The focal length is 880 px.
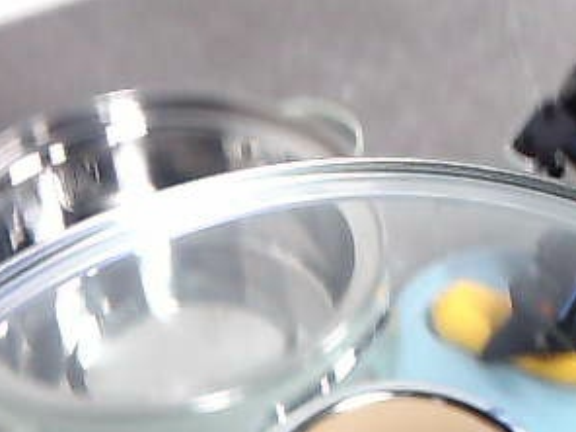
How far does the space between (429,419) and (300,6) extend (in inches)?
33.38

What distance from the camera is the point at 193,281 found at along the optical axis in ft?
0.740

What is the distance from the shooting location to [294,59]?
85.0 cm

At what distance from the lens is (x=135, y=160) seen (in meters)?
0.573

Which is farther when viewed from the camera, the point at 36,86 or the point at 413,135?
the point at 36,86

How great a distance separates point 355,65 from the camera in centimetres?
84.0

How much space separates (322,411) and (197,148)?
47.9cm

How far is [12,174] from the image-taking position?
0.534 m

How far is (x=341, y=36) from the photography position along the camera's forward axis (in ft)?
2.880

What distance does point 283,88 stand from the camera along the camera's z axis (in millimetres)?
816

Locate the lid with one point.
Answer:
(57, 337)

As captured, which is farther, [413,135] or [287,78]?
[287,78]

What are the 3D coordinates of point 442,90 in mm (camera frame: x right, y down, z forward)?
(140, -114, 808)

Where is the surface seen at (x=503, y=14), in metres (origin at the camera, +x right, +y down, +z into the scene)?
(0.217, -0.203, 0.900)

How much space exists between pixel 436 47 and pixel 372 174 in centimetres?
69.5

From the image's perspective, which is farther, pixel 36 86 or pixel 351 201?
pixel 36 86

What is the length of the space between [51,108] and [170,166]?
25.8 centimetres

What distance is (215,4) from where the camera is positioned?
92.3cm
